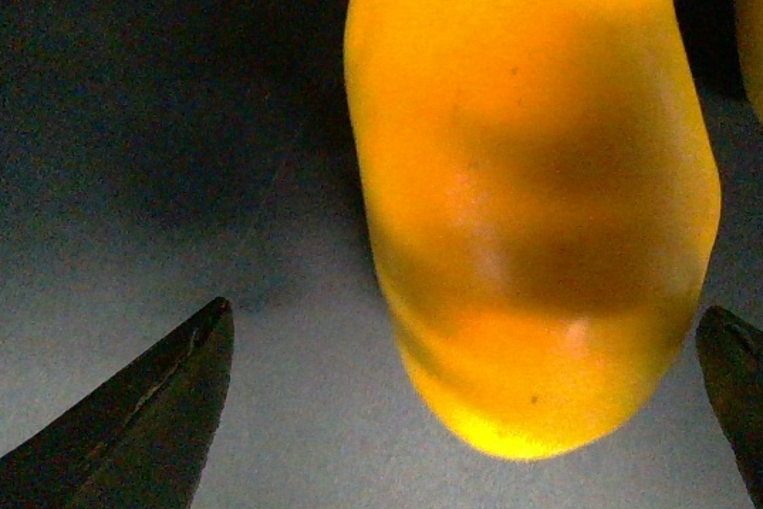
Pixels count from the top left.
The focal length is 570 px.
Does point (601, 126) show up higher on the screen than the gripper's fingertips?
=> Yes.
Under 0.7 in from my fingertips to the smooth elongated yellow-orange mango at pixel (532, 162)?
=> No.
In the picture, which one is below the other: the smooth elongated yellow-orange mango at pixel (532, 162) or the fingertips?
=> The fingertips.
